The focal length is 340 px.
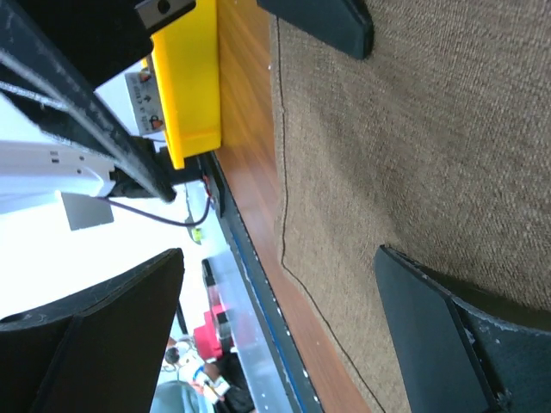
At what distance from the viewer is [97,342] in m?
0.081

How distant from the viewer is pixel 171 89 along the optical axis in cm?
32.0

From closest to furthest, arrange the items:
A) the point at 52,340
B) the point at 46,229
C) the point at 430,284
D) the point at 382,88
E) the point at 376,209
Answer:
the point at 52,340
the point at 430,284
the point at 382,88
the point at 376,209
the point at 46,229

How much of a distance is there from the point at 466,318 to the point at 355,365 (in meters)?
0.146

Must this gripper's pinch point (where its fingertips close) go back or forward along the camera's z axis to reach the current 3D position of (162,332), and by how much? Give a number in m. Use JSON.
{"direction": "back", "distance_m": 0.026}

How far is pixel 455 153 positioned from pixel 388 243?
53mm

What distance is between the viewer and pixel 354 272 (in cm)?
17.6

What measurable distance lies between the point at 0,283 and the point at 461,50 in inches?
114.16

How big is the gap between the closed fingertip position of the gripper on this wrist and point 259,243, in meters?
0.224

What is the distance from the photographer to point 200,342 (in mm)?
1062

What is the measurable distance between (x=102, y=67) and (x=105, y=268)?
8.277 ft

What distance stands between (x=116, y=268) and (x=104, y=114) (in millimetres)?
2543

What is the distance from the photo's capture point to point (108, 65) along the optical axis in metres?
0.145

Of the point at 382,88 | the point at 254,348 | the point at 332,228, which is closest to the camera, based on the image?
the point at 382,88

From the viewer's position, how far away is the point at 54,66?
0.090 m

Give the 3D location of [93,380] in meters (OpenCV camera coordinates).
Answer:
(-0.045, 0.040, 0.079)

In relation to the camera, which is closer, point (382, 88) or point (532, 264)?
point (532, 264)

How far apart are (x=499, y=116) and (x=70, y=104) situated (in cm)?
11.3

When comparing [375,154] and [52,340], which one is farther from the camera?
[375,154]

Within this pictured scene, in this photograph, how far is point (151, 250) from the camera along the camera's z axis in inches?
95.18

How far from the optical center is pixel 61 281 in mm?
2270

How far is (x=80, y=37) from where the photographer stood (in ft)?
0.430

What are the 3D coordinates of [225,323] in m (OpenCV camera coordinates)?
(-0.146, 0.290, 0.873)

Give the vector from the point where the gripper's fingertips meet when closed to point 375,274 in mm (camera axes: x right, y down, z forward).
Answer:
(44, 11, 6)

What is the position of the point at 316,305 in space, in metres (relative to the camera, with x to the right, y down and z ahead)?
(0.024, 0.067, 0.243)

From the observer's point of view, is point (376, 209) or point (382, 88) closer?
point (382, 88)

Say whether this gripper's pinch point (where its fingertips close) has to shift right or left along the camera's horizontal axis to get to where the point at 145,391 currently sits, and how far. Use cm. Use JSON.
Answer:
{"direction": "left", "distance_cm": 4.3}
